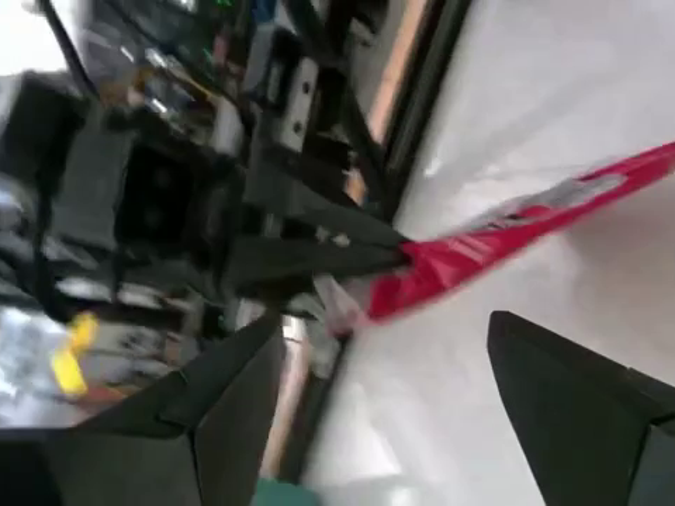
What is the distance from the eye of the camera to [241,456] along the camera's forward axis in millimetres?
76

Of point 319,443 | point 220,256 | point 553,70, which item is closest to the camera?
point 220,256

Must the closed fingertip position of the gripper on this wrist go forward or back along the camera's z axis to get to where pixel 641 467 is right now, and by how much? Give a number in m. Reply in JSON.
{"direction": "back", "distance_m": 0.050}

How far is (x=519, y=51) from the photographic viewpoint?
1.065ft

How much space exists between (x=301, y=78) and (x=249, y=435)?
0.602 feet

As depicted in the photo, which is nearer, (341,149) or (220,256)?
(220,256)

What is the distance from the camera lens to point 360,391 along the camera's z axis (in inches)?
17.52

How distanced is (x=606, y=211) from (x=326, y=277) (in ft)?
0.497

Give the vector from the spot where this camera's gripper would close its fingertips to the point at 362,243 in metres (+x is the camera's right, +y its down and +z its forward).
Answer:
(-0.003, -0.024, 0.078)

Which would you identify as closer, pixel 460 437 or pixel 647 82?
pixel 647 82

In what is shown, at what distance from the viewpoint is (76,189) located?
0.193m

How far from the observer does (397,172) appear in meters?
0.444

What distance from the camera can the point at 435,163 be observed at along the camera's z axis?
1.325 ft

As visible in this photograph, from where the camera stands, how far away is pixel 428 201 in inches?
15.79

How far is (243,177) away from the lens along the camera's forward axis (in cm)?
22.2

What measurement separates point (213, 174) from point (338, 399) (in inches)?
13.34

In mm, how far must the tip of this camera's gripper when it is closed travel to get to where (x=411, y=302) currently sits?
56

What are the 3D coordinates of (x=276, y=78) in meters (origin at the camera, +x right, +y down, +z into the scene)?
(-0.029, -0.083, 0.216)

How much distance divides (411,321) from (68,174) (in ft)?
0.910

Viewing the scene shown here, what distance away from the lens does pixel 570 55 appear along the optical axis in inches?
10.87

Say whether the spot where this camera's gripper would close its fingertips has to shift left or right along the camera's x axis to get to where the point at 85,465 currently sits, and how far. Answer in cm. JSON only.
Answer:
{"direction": "left", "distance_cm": 3.5}

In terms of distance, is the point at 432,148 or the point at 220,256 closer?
the point at 220,256

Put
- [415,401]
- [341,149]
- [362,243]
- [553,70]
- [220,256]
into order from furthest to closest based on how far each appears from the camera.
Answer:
1. [415,401]
2. [553,70]
3. [341,149]
4. [220,256]
5. [362,243]

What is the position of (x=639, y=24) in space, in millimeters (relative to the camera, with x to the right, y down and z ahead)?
(159, -120, 234)

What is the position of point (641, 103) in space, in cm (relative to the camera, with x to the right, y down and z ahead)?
(15.4, -7.6, 22.4)

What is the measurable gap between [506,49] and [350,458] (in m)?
0.383
